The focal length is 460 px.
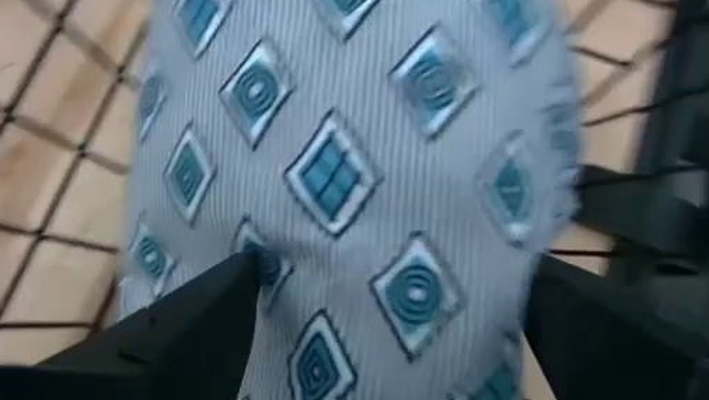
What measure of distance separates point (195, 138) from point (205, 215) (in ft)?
0.06

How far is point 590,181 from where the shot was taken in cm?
19.6

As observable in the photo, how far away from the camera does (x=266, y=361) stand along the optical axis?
0.11 meters

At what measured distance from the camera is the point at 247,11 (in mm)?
104

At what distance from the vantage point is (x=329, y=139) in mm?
97

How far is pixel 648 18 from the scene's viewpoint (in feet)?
0.72

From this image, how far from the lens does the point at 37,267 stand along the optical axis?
0.18 metres

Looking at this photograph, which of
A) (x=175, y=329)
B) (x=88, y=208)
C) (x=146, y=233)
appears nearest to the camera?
(x=175, y=329)

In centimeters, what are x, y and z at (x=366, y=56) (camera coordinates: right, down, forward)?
(0.2, -3.0, 9.5)

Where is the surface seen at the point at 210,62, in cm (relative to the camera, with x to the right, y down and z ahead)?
(-3.5, -3.3, 10.8)

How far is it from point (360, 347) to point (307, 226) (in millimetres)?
28

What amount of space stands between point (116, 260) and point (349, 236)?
127 millimetres

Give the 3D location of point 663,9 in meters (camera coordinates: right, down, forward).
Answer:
(0.152, -0.094, 0.221)

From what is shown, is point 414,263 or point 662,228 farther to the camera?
point 662,228

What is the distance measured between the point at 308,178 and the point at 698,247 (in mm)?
185

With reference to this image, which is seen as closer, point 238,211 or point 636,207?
point 238,211

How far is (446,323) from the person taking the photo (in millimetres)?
96

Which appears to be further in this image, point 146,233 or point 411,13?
point 146,233

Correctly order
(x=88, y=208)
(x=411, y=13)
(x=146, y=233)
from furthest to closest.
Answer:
(x=88, y=208)
(x=146, y=233)
(x=411, y=13)

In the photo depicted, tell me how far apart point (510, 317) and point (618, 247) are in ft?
0.42

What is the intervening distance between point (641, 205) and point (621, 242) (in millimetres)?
19

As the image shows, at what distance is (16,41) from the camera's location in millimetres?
191

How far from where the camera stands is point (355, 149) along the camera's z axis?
3.75 inches
